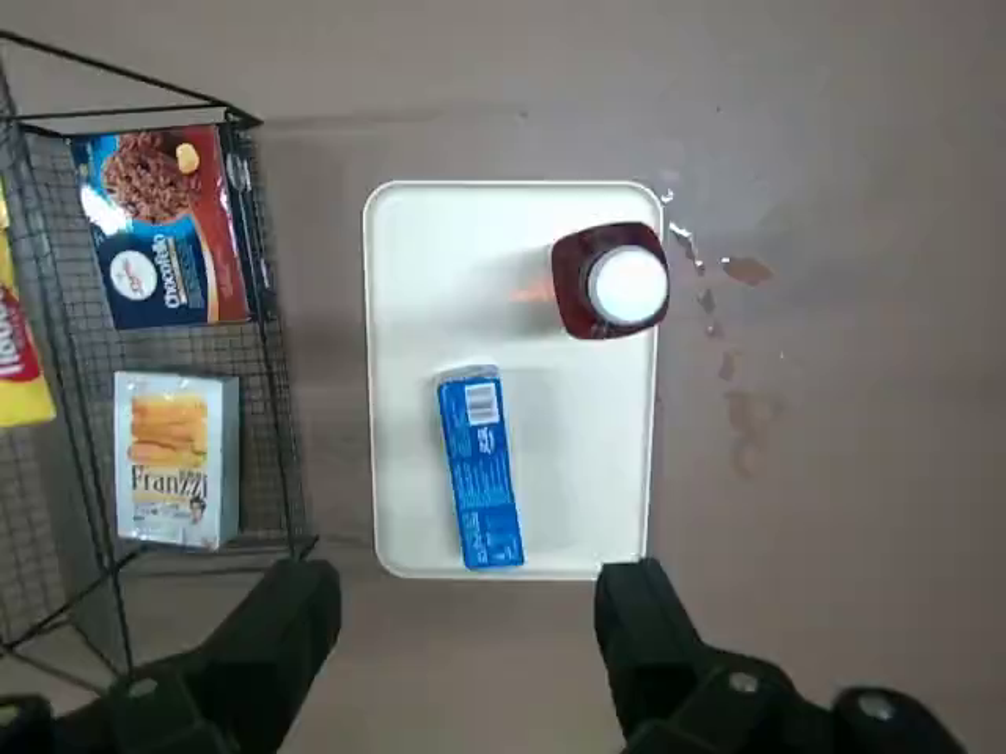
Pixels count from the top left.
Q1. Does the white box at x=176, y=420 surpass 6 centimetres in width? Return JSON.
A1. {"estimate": true}

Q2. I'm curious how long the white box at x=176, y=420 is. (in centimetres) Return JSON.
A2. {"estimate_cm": 15.8}

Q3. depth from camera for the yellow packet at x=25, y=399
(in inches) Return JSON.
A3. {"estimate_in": 14.5}

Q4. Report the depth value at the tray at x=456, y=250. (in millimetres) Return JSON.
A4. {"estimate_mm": 551}

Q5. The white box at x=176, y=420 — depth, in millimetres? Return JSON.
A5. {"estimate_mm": 534}

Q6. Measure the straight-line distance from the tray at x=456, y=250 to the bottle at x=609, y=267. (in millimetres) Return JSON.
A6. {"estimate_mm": 266}

